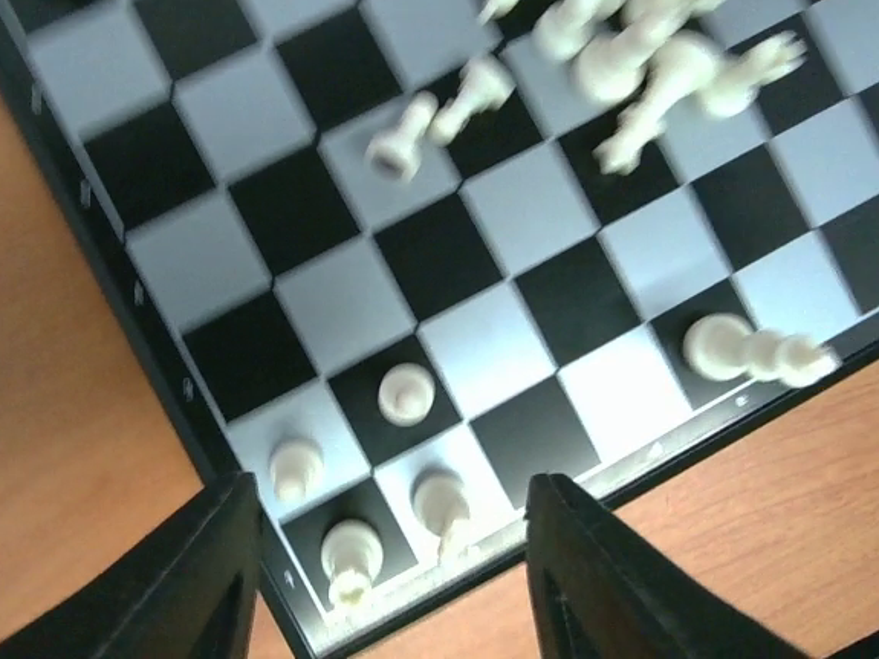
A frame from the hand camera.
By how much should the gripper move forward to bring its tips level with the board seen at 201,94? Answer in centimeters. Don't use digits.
eleven centimetres
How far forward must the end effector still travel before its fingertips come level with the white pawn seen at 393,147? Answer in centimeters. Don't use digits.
ten centimetres
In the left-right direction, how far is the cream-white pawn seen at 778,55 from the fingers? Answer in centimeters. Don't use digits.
ten centimetres right
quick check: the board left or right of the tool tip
left
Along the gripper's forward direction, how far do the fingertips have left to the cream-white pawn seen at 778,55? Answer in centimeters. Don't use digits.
ten centimetres
